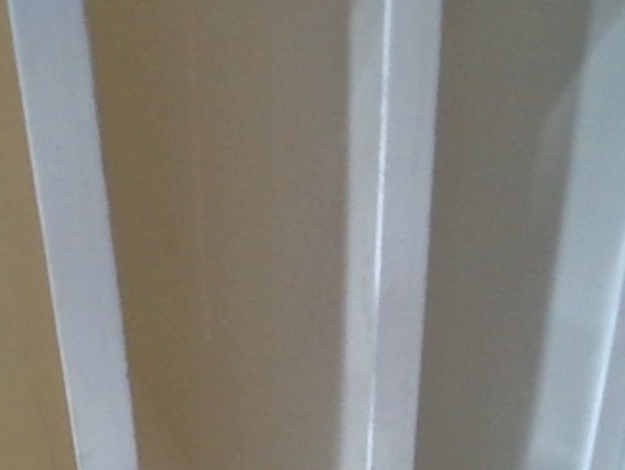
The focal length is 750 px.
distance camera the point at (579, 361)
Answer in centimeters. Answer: 21.0 centimeters
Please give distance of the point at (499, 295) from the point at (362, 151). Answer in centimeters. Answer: 9.9 centimeters
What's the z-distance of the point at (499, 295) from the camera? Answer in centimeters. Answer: 23.5 centimeters
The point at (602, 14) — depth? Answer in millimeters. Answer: 189 millimeters
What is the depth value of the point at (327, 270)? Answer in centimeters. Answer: 18.8 centimeters
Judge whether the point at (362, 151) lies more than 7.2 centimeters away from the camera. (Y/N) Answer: Y
